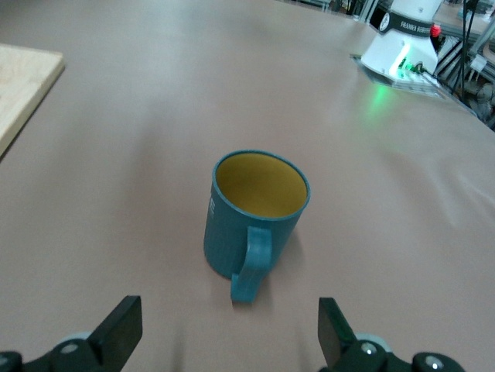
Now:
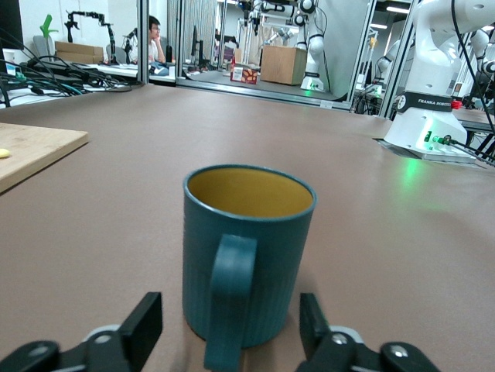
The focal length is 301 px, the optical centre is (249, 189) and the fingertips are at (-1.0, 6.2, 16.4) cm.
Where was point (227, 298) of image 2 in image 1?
[254, 271]
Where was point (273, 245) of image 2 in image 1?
[280, 228]
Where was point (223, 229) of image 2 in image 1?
[249, 222]
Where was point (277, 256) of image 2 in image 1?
[282, 235]
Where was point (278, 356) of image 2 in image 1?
[273, 289]
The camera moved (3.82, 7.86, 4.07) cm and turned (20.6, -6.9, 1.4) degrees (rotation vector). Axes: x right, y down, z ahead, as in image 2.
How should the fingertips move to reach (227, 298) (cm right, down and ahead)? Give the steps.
In image 1: (254, 271)
Lens distortion: small
Corrected for the turn = (254, 271) rotated by (-20.6, 6.9, -1.4) degrees = (299, 408)
Shift in y = 408 - 298 = 110 px
Pixels from centre = 408 - 189 = 219 px
Depth = (focal length × move down - pixels from centre × move ahead) / shift = (301 × 7.86 - 219 × 4.07) / 110 = (2365.86 - 891.33) / 110 = 1474.53 / 110 = 13.4 cm
Right of the camera = (x - centre x) × depth / focal length = (227 - 249) × 13.4 / 301 = -1.0 cm
Down from the camera = (y - centre y) × depth / focal length = (298 - 189) × 13.4 / 301 = 4.9 cm
From the fingertips = (right, down, depth) - fingertips = (-1.0, 4.9, 13.4) - (-1.0, 6.2, 16.4) = (0.0, -1.3, -3.0) cm
Between the fingers? maybe
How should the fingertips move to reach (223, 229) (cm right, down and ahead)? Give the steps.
In image 1: (249, 222)
Lens distortion: small
Corrected for the turn = (249, 222) rotated by (-20.6, 6.9, -1.4) degrees = (290, 342)
Shift in y = 342 - 229 = 113 px
Pixels from centre = 342 - 189 = 153 px
Depth = (focal length × move down - pixels from centre × move ahead) / shift = (301 × 7.86 - 153 × 4.07) / 113 = (2365.86 - 622.71) / 113 = 1743.15 / 113 = 15.4 cm
Right of the camera = (x - centre x) × depth / focal length = (223 - 249) × 15.4 / 301 = -1.3 cm
Down from the camera = (y - centre y) × depth / focal length = (229 - 189) × 15.4 / 301 = 2.0 cm
From the fingertips = (right, down, depth) - fingertips = (-1.3, 2.0, 15.4) - (-1.0, 6.2, 16.4) = (-0.3, -4.2, -1.0) cm
Between the fingers? no
